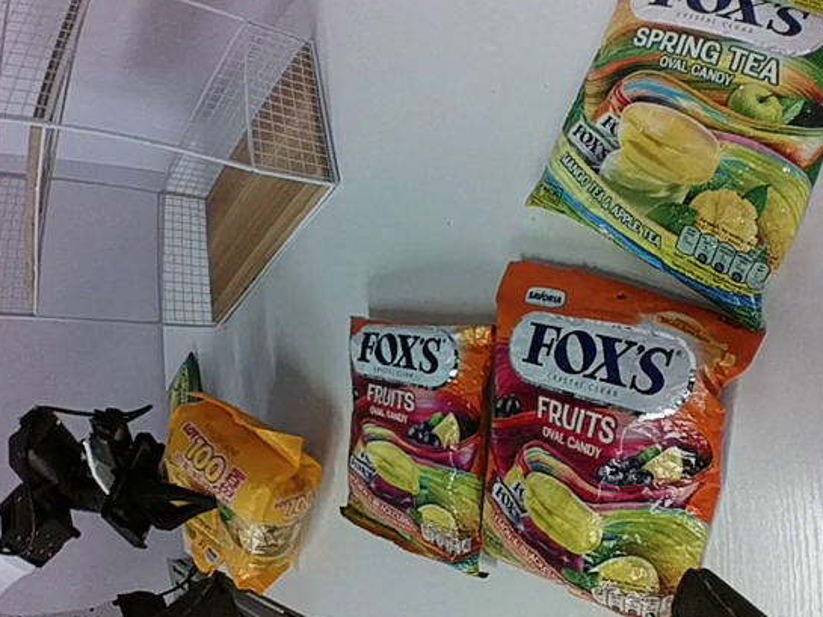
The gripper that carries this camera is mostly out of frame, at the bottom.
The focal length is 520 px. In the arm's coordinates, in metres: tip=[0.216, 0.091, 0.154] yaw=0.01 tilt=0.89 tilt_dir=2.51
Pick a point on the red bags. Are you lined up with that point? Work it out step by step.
Red bags: pixel (610, 439)
Spot straight below the gripper: (693, 479)
Error right in the image ≈ -0.031 m
Error up in the image ≈ 0.017 m
Image right, in the arm's axes = (cos(yaw), sin(yaw)) = (cos(0.01), sin(0.01)) = (1.000, 0.010)
Image up, in the arm's axes = (-sin(yaw), cos(yaw)) = (-0.010, 1.000)
Move = error right * image right + error up * image up = -0.031 * (1.000, 0.010) + 0.017 * (-0.010, 1.000) = (-0.031, 0.017) m
Goal = tip + move = (0.216, 0.091) + (-0.031, 0.017) = (0.185, 0.108) m
Distance to move = sqrt((-0.031)^2 + 0.017^2) = 0.035 m
Lined up (within 0.02 m)? 0.035 >= 0.02, so no
